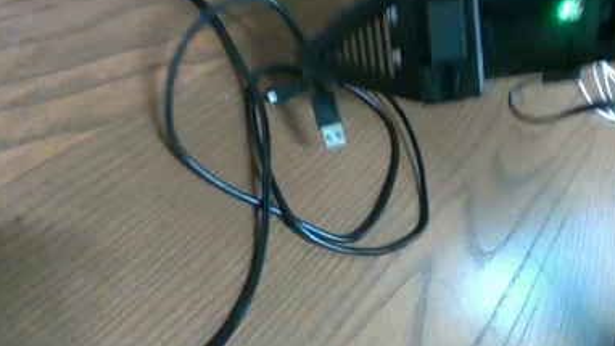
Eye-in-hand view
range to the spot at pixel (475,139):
45.5 cm
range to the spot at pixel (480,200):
41.7 cm
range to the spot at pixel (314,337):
27.0 cm
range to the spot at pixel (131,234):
23.7 cm
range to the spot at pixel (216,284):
25.0 cm
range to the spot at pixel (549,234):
45.6 cm
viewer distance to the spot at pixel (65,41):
26.5 cm
